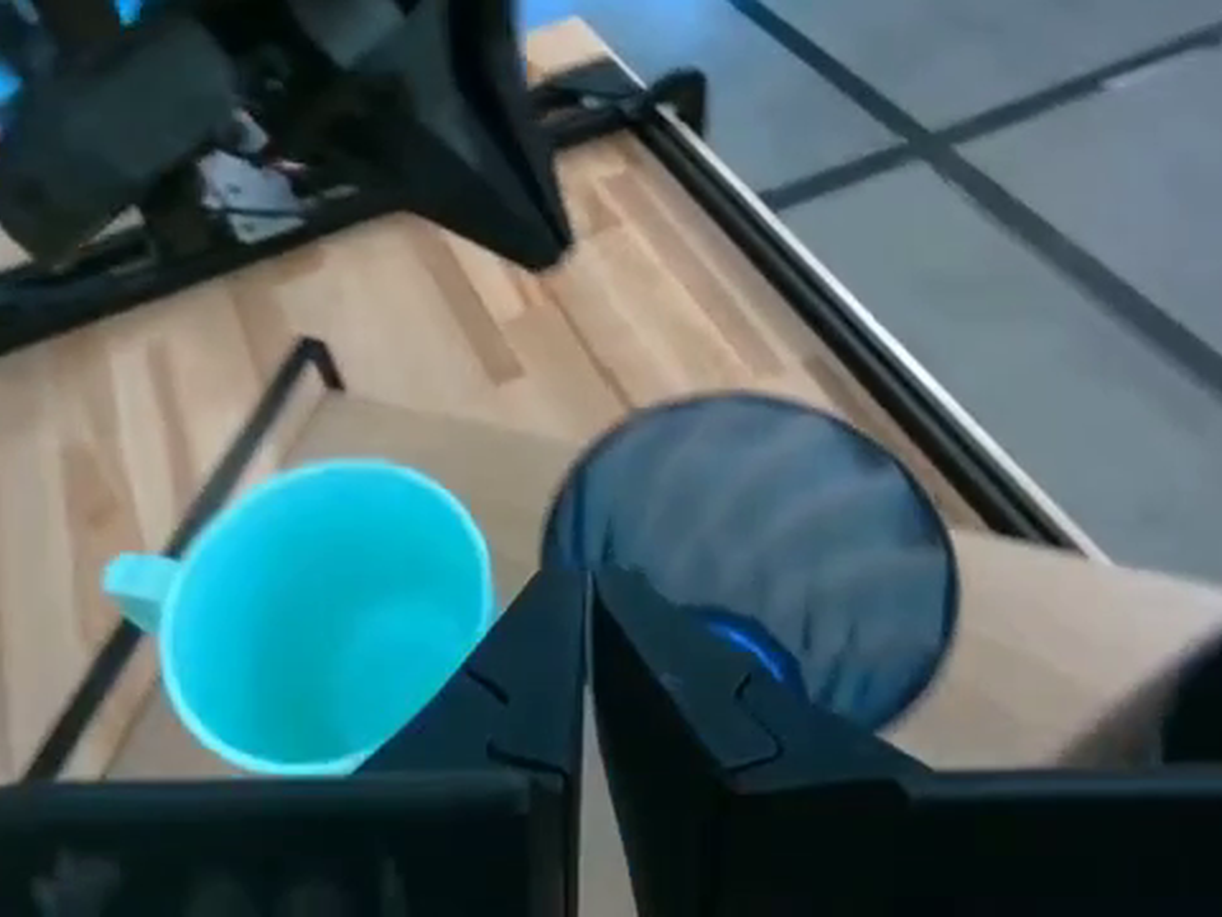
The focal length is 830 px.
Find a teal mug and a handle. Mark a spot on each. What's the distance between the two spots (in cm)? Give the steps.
Teal mug: at (365, 627), depth ≈ 27.3 cm
Handle: at (138, 574), depth ≈ 23.9 cm
Difference across the image ≈ 6.3 cm
Depth difference = 27.3 − 23.9 = 3.4 cm
Straight-line distance = √(difference across the image² + depth difference²) = √(6.3² + 3.4²) = 7.2 cm
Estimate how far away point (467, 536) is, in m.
0.215
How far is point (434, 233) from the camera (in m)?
0.648
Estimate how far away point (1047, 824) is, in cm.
3.6
